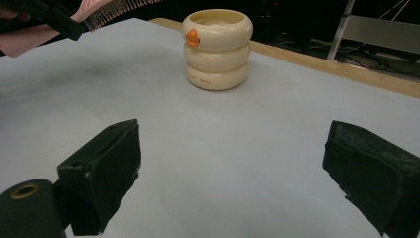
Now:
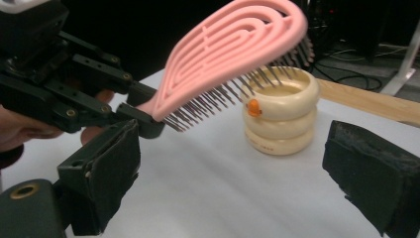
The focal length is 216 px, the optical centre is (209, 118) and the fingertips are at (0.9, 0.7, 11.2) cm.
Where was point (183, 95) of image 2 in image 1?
out of view
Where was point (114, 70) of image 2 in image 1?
out of view
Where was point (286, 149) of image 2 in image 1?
[223, 83]
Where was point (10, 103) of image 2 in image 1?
out of view
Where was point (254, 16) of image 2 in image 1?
out of view
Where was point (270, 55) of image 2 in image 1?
out of view
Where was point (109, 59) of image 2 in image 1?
out of view
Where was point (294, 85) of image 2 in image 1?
[230, 21]
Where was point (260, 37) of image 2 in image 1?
out of view
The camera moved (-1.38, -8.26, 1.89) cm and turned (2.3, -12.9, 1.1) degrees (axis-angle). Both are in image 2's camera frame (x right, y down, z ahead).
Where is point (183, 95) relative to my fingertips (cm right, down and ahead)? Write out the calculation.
In image 1: out of view, so can't triangulate
Depth by eye: about 13.7 cm
Right of the camera = (x - centre x) * depth / focal length = (183 - 209) * 13.7 / 216 = -1.6 cm
Down from the camera = (y - centre y) * depth / focal length = (95 - 118) * 13.7 / 216 = -1.5 cm
From the fingertips = (right, down, depth) - fingertips = (-1.6, -1.5, 13.7) - (0.9, 0.7, 11.2) = (-2.5, -2.2, 2.5) cm
Between the fingers? no
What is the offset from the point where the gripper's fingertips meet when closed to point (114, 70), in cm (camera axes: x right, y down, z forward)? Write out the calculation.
In image 1: out of view, so can't triangulate
Depth by eye: about 18.7 cm
Right of the camera = (x - centre x) * depth / focal length = (114 - 209) * 18.7 / 216 = -8.2 cm
Down from the camera = (y - centre y) * depth / focal length = (70 - 118) * 18.7 / 216 = -4.2 cm
From the fingertips = (right, down, depth) - fingertips = (-8.2, -4.2, 18.7) - (0.9, 0.7, 11.2) = (-9.1, -4.9, 7.5) cm
Between the fingers? no
